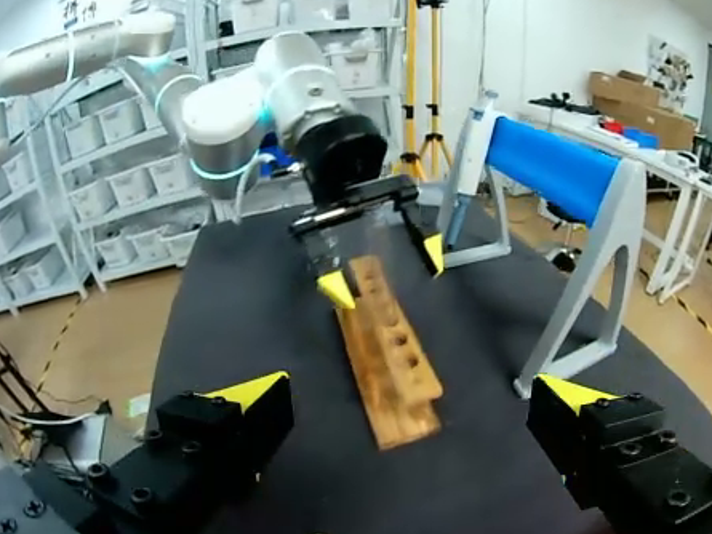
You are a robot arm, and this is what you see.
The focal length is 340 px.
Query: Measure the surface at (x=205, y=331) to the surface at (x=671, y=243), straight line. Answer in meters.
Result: Best guess: 2.02 m.
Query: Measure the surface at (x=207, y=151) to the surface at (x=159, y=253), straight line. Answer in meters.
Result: Best guess: 1.99 m.
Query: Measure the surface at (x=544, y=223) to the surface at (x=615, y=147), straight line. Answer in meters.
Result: Best guess: 0.87 m.
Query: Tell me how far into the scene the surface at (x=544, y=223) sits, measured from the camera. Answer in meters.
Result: The camera is 2.20 m from the surface at (x=544, y=223).
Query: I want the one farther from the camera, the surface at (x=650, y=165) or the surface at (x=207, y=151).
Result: I think the surface at (x=650, y=165).
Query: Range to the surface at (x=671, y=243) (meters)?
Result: Depth: 1.20 m.
